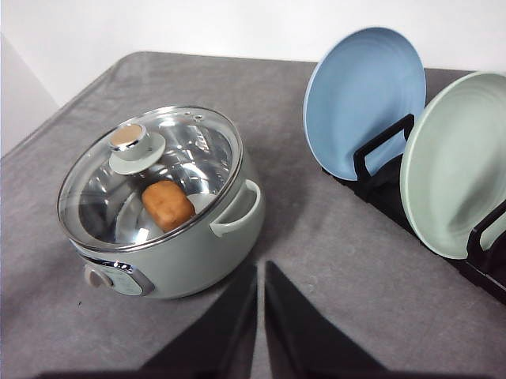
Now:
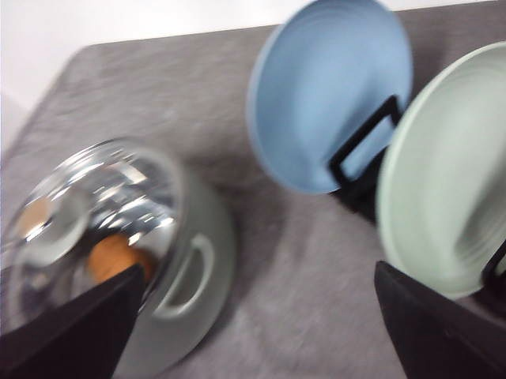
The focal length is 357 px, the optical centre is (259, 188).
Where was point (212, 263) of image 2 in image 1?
[262, 200]
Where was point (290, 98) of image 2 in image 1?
[335, 99]
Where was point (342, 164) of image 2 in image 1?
[365, 159]
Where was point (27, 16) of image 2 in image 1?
[92, 14]
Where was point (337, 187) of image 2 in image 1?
[357, 179]
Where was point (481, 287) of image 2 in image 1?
[466, 255]
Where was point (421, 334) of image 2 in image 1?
on the gripper
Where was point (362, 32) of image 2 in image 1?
[394, 65]
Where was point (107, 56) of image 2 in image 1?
[158, 62]
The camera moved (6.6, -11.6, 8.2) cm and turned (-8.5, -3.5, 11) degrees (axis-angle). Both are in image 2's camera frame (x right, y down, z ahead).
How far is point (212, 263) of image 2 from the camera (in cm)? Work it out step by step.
In image 1: (262, 200)
Lens distortion: small
Without the rotation = (262, 200) rotated by (8.5, 3.5, -11) degrees = (281, 144)
Shift in y = 144 - 263 = -119 px
Pixels from centre = 144 - 188 = -44 px
Depth = (focal length * move down - pixels from centre * move ahead) / shift = (357 * (-11.6) - (-44) * 8.2) / (-119) = (-4141.2 - (-360.8)) / (-119) = -3780.4 / (-119) = 31.8 cm
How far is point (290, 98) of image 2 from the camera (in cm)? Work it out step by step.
In image 1: (335, 99)
Lens distortion: small
Without the rotation = (335, 99) rotated by (8.5, 3.5, -11) degrees = (338, 22)
Shift in y = 22 - 98 = -76 px
Pixels from centre = 22 - 188 = -166 px
Depth = (focal length * move down - pixels from centre * move ahead) / shift = (357 * (-11.6) - (-166) * 8.2) / (-76) = (-4141.2 - (-1361.2)) / (-76) = -2780 / (-76) = 36.6 cm
